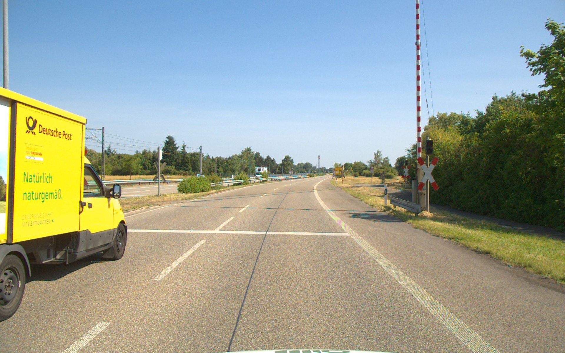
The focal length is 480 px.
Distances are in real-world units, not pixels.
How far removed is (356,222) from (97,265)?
9601 mm

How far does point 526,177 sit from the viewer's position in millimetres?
19714

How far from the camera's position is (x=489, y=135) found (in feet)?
73.5

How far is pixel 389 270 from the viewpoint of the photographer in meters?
7.78

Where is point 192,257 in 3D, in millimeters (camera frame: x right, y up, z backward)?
(-1728, -1464, -8706)

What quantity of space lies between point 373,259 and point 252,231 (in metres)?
4.59

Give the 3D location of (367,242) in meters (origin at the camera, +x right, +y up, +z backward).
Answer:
(1.86, -1.50, -10.90)

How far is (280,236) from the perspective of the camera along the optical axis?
1169cm

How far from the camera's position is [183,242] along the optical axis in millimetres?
10535

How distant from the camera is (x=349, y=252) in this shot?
30.9 feet

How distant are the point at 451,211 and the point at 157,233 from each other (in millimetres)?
15184

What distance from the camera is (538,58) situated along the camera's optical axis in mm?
16305

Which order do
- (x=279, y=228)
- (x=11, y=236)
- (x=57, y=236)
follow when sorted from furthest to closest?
1. (x=279, y=228)
2. (x=57, y=236)
3. (x=11, y=236)

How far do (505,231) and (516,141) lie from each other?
9.01 meters

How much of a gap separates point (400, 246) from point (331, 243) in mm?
1530

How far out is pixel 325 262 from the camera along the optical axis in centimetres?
830

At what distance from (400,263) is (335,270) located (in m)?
1.41

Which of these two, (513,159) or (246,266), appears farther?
(513,159)

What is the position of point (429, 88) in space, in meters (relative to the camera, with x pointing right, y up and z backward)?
(5.79, 3.29, -19.28)

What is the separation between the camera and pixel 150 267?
7.68 meters

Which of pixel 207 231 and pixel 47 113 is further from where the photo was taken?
pixel 207 231

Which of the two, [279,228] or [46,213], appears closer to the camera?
[46,213]

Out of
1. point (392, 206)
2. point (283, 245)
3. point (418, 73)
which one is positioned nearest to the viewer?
point (283, 245)
